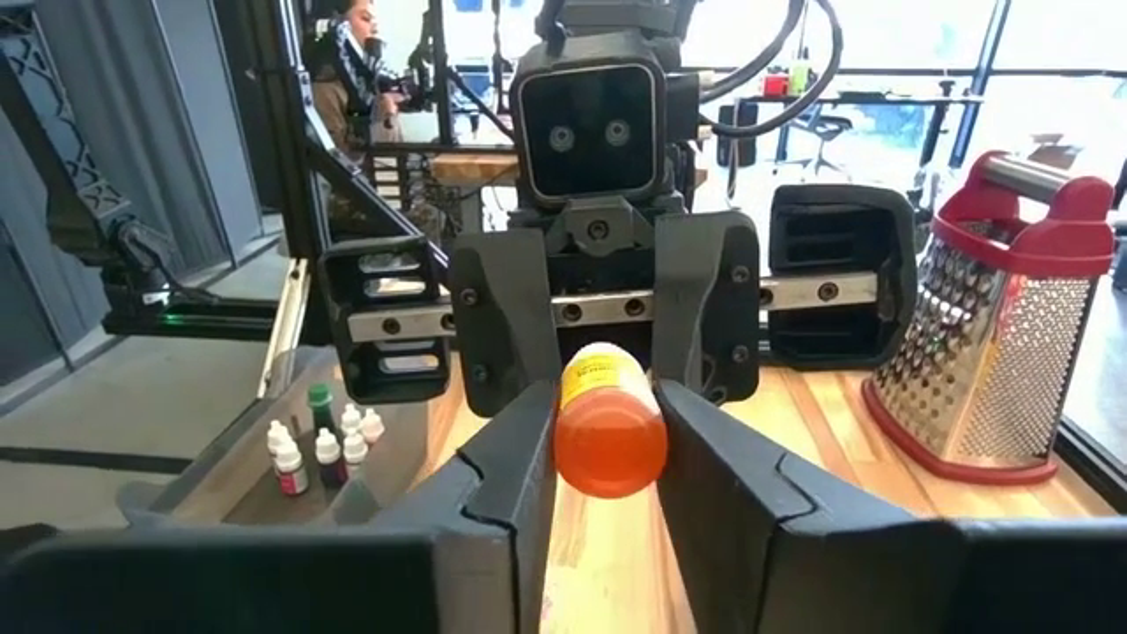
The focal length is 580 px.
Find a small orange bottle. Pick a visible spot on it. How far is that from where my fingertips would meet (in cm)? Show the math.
Where the fingertips would meet: pixel (615, 409), depth ~ 10.9 cm
Small orange bottle: pixel (608, 439), depth ~ 8.9 cm
Ahead = object depth - fingertip depth = 8.9 - 10.9 = -2.0 cm
Right of the fingertips ~ -0.3 cm
Down from the fingertips ~ 0.1 cm
Distance = sqrt(ahead**2 + right**2 + down**2) = sqrt((-2.0)**2 + (-0.3)**2 + 0.1**2) = 2.0 cm
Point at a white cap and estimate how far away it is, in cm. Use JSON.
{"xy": [326, 441], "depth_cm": 44.8}
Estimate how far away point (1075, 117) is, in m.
3.529
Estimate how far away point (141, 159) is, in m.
2.653
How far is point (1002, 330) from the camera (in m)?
0.423
